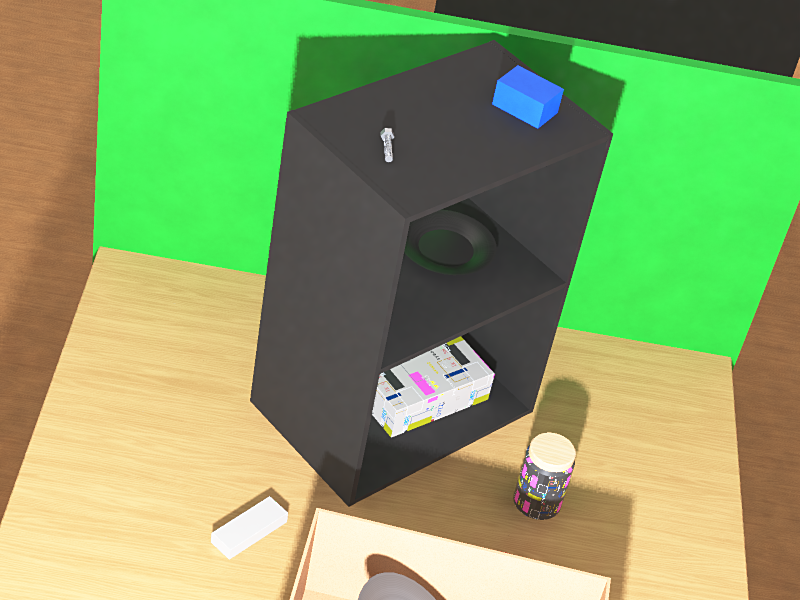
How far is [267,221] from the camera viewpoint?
9.078 ft

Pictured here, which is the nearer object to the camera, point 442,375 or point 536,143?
point 536,143

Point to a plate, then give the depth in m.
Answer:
[450, 243], 2.529 m

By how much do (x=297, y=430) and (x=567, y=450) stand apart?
1.317 feet

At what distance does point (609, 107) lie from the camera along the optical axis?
255.8 centimetres

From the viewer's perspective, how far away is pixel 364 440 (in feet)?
7.899

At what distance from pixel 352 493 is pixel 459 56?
0.648 metres

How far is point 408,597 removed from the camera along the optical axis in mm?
2257

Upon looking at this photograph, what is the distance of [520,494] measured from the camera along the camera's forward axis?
2519 mm

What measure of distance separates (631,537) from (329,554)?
19.39 inches

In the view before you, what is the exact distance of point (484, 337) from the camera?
2717mm

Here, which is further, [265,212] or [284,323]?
[265,212]

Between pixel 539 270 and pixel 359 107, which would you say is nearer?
pixel 359 107

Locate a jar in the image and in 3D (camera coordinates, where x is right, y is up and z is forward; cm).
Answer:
[544, 476], at (20.9, -25.5, 246.6)

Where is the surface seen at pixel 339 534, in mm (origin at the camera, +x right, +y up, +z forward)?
(-81, -314, 2285)

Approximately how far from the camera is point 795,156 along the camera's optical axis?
101.74 inches

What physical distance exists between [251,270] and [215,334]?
0.537ft

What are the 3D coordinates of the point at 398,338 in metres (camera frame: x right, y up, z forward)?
(-0.002, -0.053, 2.367)

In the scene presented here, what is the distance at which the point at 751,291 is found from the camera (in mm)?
2768
